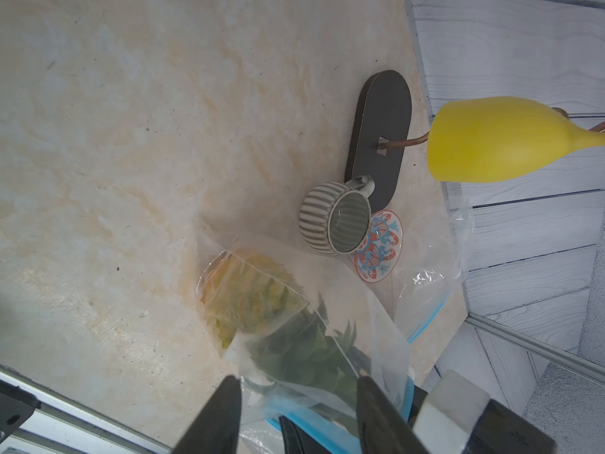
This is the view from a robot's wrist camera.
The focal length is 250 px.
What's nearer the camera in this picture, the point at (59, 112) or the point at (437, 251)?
the point at (59, 112)
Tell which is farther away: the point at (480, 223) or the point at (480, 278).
the point at (480, 278)
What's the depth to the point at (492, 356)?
around 0.779 meters
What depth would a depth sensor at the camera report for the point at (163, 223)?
around 0.294 meters
